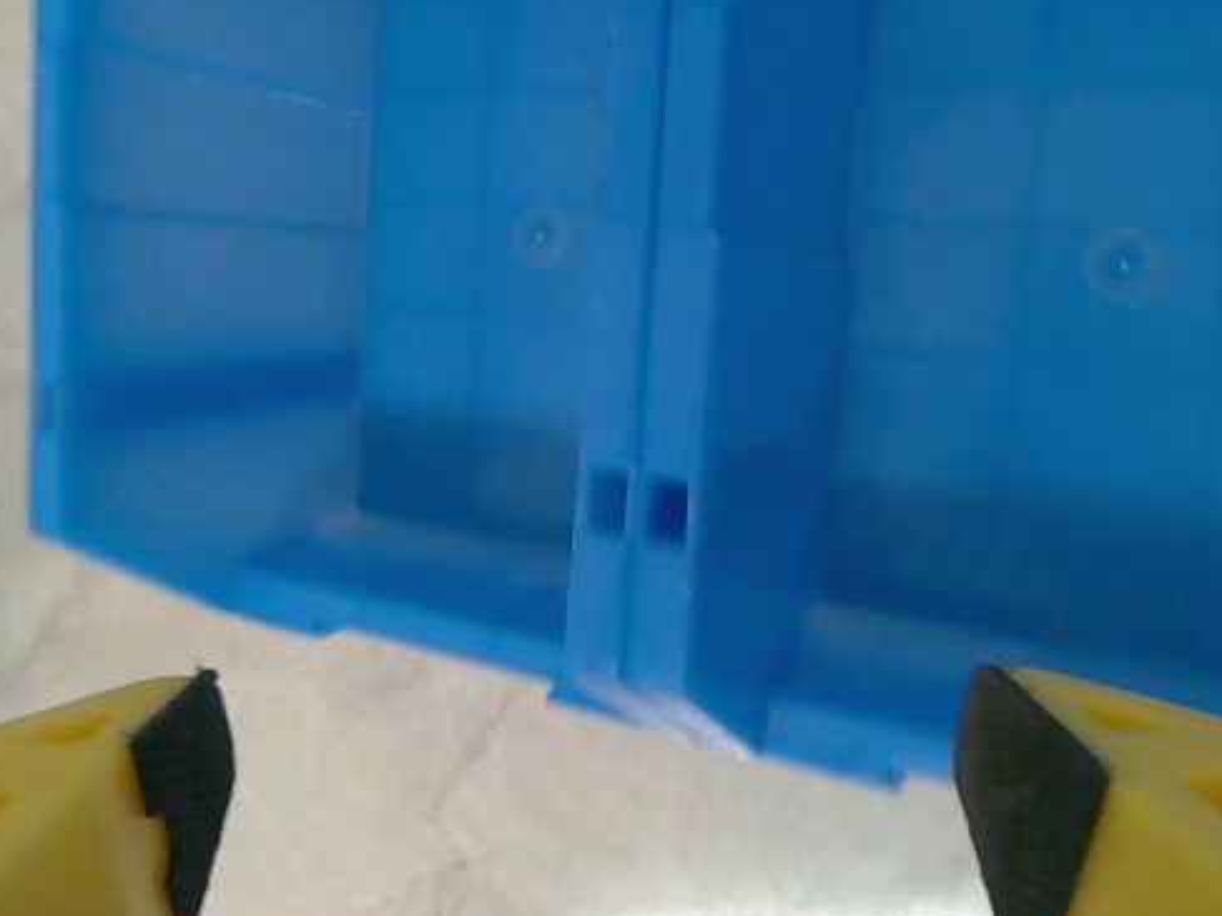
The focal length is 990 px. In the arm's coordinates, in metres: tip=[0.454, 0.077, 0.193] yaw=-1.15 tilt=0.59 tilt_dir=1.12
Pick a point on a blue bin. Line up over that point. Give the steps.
Blue bin: pixel (728, 242)
Going straight down, the gripper lands at: (861, 472)
Error right in the picture: about -0.007 m
Error up in the picture: about 0.051 m
Picture right, in the arm's axes = (cos(yaw), sin(yaw)) = (cos(-1.15), sin(-1.15)) = (0.408, -0.913)
Picture up, in the arm's axes = (-sin(yaw), cos(yaw)) = (0.913, 0.408)
Move = error right * picture right + error up * picture up = -0.007 * (0.408, -0.913) + 0.051 * (0.913, 0.408) = (0.044, 0.027) m
Target = tip + move = (0.454, 0.077) + (0.044, 0.027) = (0.498, 0.104) m
Length of the move = sqrt(0.044^2 + 0.027^2) = 0.052 m
Lined up before the move (within 0.02 m)? 0.052 >= 0.02, so no
